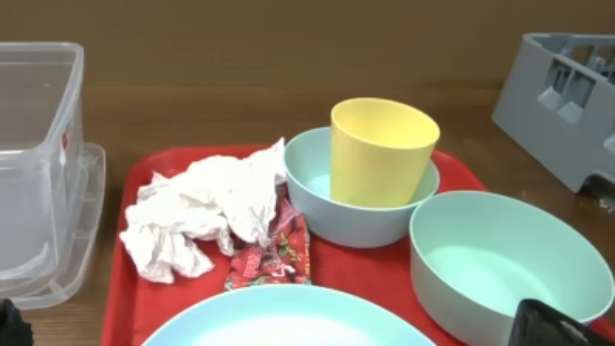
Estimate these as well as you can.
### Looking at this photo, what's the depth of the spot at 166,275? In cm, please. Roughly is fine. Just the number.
33

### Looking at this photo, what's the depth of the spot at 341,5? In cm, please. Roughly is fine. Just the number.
60

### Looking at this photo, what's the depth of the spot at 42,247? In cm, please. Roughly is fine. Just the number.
31

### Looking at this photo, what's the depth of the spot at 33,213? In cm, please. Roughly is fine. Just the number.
28

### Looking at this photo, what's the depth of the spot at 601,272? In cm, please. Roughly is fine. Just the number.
31

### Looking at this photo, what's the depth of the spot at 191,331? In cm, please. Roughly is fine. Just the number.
28

